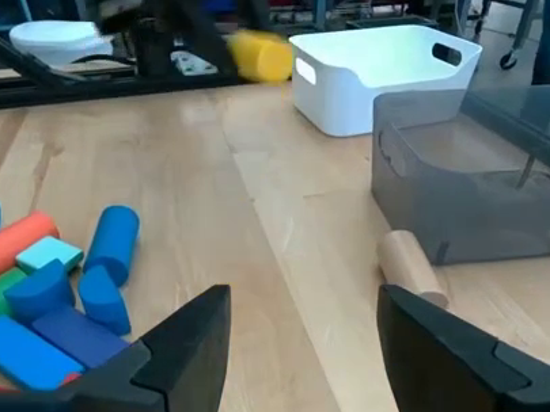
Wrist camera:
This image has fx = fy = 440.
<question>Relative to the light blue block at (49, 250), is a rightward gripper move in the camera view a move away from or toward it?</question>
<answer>away from</answer>
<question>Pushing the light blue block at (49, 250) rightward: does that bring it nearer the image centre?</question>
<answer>yes</answer>
